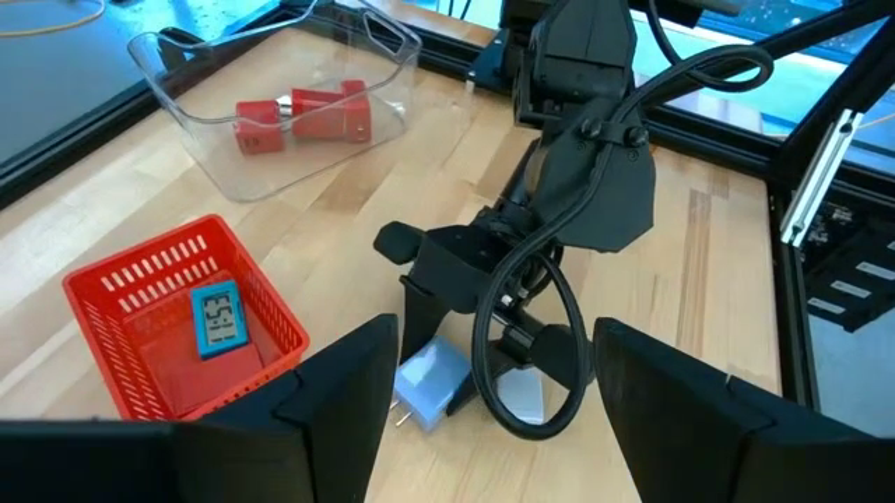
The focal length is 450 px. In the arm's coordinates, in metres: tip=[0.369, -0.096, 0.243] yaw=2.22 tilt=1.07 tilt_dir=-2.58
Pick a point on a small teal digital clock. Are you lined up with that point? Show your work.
Small teal digital clock: pixel (218, 319)
Going straight down, the gripper lands: below the image
Gap right in the image ≈ -0.160 m
Gap up in the image ≈ 0.138 m
Image right, in the arm's axes = (cos(yaw), sin(yaw)) = (cos(2.22), sin(2.22)) = (-0.605, 0.797)
Image up, in the arm's axes = (-sin(yaw), cos(yaw)) = (-0.797, -0.605)
Move = gap right × image right + gap up × image up = -0.160 × (-0.605, 0.797) + 0.138 × (-0.797, -0.605) = (-0.013, -0.211) m
New position = tip + move = (0.369, -0.096) + (-0.013, -0.211) = (0.356, -0.307) m
Length of the move = √((-0.013)² + (-0.211)²) = 0.211 m
Lined up (within 0.02 m)? 0.211 ≥ 0.02, so no
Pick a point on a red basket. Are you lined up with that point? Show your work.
Red basket: pixel (129, 291)
Going straight down, the gripper lands: below the image
Gap right in the image ≈ -0.231 m
Gap up in the image ≈ 0.151 m
Image right, in the arm's axes = (cos(yaw), sin(yaw)) = (cos(2.22), sin(2.22)) = (-0.605, 0.797)
Image up, in the arm's axes = (-sin(yaw), cos(yaw)) = (-0.797, -0.605)
Move = gap right × image right + gap up × image up = -0.231 × (-0.605, 0.797) + 0.151 × (-0.797, -0.605) = (0.019, -0.275) m
New position = tip + move = (0.369, -0.096) + (0.019, -0.275) = (0.388, -0.371) m
Length of the move = √(0.019² + (-0.275)²) = 0.276 m
Lined up (within 0.02 m)? 0.276 ≥ 0.02, so no
